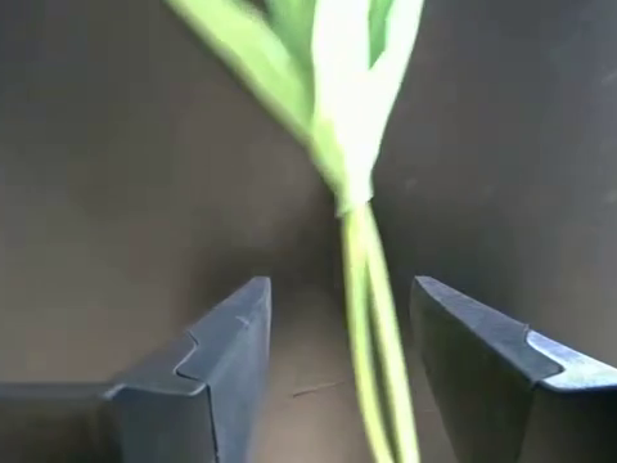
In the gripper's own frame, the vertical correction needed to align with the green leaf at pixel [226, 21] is 3 inches up.
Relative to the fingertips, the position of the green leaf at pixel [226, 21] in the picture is higher.
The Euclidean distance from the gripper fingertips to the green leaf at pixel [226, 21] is 4 inches.
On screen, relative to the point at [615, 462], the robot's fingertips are higher.
